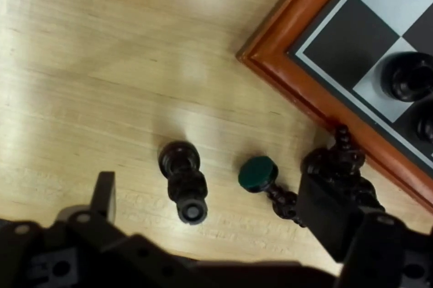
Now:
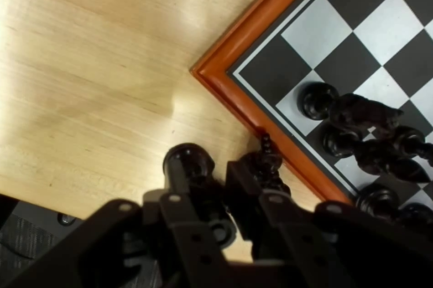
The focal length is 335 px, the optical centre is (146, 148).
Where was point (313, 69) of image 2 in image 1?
[401, 35]
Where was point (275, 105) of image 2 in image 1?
[352, 88]
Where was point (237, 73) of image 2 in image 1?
[301, 53]
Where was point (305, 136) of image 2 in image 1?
[393, 122]
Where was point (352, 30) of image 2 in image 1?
out of view
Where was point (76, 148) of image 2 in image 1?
[106, 164]
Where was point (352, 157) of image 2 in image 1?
out of view
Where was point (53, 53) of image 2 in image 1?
[67, 54]
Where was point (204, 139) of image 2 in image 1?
[259, 137]
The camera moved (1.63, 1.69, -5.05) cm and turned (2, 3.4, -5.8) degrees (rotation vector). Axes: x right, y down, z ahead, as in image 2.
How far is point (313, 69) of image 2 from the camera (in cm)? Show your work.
Match in image 1: (401, 35)
Lens distortion: small
Without the rotation = (401, 35) rotated by (-2, -3.4, 5.8) degrees = (378, 76)
Parallax in x = 378 − 313 = 65 px
Pixels from centre = 378 − 146 = 232 px
Depth = (focal length × move right − pixels from centre × move ahead) / parallax = (335 × 1.63 − 232 × (-5.05)) / 65 = (546.05 − (-1171.6)) / 65 = 1717.65 / 65 = 26.4 cm
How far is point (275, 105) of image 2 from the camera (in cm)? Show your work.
Match in image 1: (352, 88)
Lens distortion: small
Without the rotation = (352, 88) rotated by (-2, -3.4, 5.8) degrees = (329, 121)
Parallax in x = 329 − 275 = 54 px
Pixels from centre = 329 − 146 = 183 px
Depth = (focal length × move right − pixels from centre × move ahead) / parallax = (335 × 1.63 − 183 × (-5.05)) / 54 = (546.05 − (-924.15)) / 54 = 1470.2 / 54 = 27.2 cm
